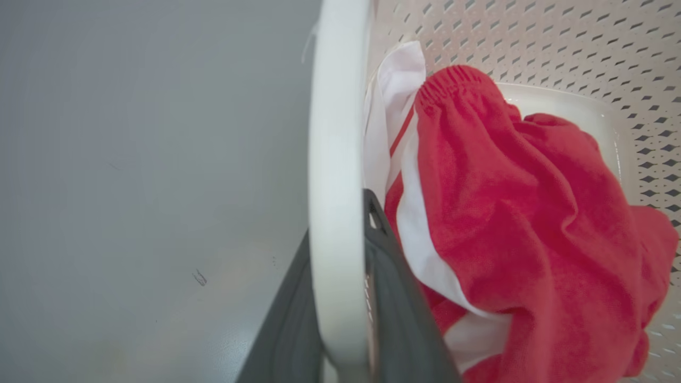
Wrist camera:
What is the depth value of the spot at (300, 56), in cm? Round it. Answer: 40
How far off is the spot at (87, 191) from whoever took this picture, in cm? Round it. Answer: 35
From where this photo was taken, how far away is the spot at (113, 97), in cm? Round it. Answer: 37
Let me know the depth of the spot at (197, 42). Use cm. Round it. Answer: 39
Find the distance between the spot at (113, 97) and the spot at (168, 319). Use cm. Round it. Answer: 32
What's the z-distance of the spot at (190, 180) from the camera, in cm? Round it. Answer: 36
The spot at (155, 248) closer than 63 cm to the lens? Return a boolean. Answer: True
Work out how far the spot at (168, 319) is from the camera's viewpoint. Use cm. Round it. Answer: 32
